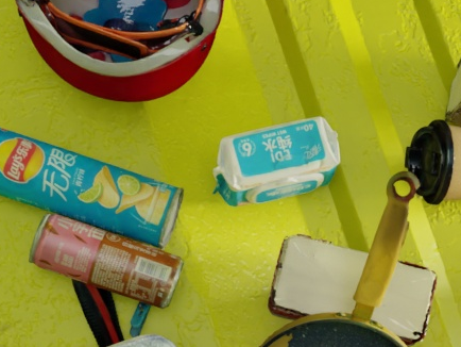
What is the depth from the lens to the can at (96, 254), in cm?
100.3
